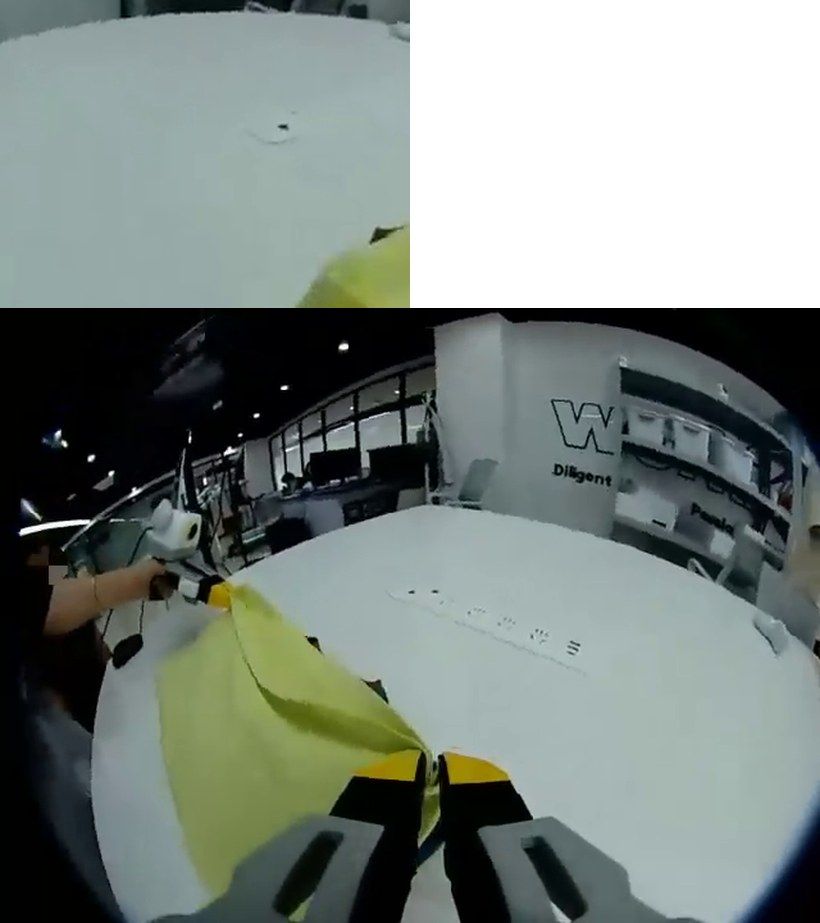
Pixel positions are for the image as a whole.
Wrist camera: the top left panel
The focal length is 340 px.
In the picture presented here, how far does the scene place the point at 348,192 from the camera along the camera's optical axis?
0.248m

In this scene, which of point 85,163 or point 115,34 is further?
point 115,34

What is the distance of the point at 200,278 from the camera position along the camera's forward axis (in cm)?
18.5

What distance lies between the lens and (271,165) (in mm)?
277

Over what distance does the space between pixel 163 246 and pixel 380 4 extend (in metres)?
1.305

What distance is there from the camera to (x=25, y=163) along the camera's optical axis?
276 mm

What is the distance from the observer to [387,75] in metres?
0.509

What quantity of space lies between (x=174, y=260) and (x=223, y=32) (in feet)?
1.816

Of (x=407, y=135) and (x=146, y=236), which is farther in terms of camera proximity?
(x=407, y=135)

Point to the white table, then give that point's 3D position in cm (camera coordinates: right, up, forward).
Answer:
(106,211), at (-7.1, -3.8, 22.9)

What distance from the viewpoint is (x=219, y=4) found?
2.331 metres

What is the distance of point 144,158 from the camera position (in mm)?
282

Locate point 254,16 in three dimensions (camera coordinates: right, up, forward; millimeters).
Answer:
(110, 355, 820)

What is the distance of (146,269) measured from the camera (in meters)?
0.190

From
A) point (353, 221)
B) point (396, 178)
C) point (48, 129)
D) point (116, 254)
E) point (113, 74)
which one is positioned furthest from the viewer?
point (113, 74)

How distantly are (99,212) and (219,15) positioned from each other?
28.06 inches

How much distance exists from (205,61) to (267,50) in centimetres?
13.0

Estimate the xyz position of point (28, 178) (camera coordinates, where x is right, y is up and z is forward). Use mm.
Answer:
(-153, -16, 260)
